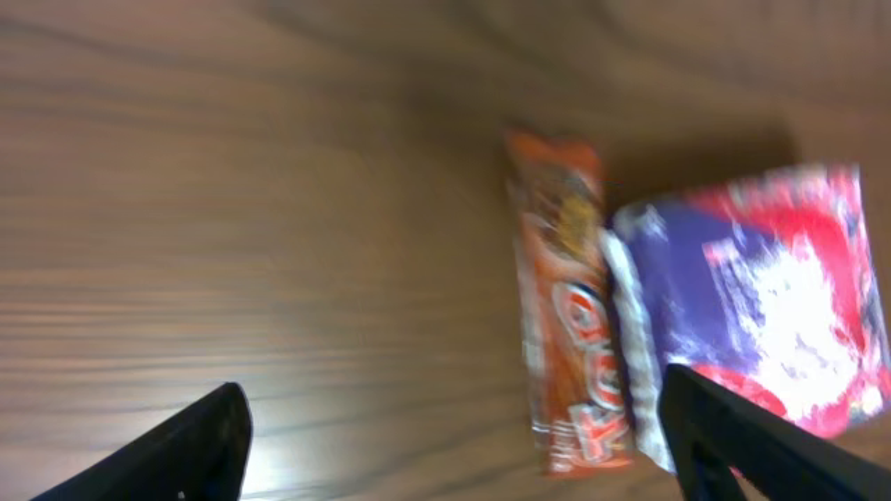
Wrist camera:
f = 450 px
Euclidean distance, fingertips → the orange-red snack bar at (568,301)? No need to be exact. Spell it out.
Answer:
One hundred forty-five millimetres.
